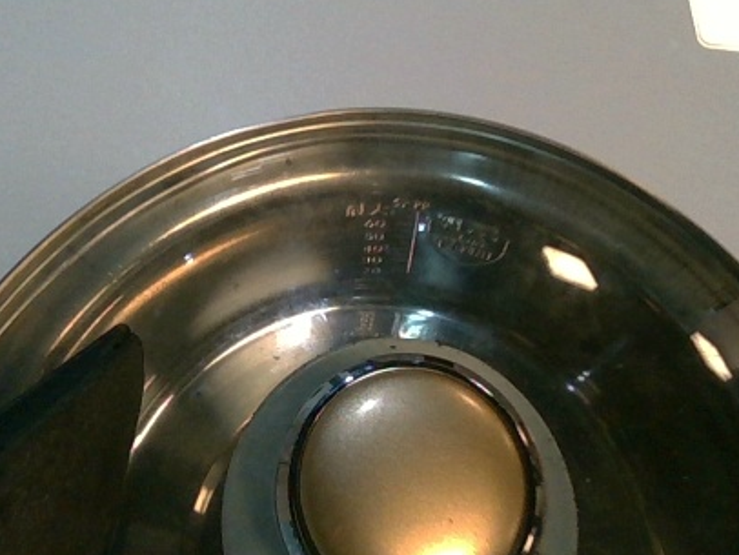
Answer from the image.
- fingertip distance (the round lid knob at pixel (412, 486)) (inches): 0.9
